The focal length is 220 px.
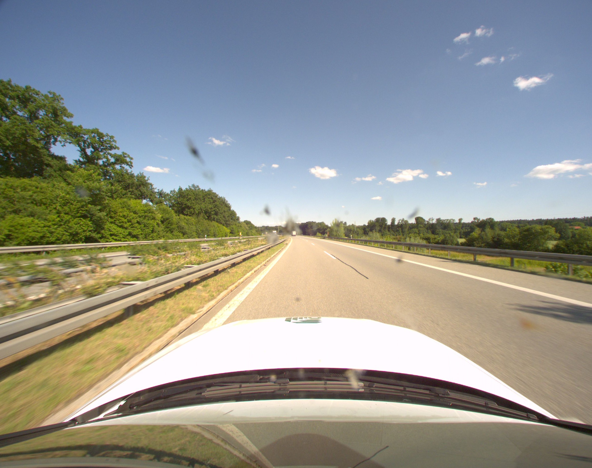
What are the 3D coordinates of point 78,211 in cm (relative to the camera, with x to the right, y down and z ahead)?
(-1791, -171, 1791)

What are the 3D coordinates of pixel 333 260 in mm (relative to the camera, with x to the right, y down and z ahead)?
(1892, 1567, 12710)

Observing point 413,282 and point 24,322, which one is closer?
point 24,322

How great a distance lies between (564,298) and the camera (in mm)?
5017

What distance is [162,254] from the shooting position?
611 cm

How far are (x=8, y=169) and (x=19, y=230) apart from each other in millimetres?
31435

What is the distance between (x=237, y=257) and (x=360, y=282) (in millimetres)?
4981

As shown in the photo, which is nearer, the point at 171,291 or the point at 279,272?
the point at 171,291

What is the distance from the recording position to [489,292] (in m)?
5.45

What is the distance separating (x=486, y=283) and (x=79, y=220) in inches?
1034

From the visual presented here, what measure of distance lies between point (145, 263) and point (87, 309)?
2.79 meters

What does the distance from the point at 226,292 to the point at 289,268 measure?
457 cm

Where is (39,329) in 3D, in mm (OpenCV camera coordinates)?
(-2567, 937, 2181)

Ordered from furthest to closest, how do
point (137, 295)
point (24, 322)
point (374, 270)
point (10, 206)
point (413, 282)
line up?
1. point (10, 206)
2. point (374, 270)
3. point (413, 282)
4. point (137, 295)
5. point (24, 322)

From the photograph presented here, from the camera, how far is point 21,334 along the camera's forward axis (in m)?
2.07

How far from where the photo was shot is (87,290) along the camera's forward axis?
10.3 ft

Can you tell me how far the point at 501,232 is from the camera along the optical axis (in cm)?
7054

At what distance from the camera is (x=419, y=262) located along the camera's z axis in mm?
10984

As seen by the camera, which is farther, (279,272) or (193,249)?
(279,272)

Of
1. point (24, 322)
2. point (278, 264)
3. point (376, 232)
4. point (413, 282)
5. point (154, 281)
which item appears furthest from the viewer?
point (376, 232)

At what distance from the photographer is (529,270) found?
8126mm

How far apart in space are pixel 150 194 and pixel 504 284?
170ft

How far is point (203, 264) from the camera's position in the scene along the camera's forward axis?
5926 millimetres
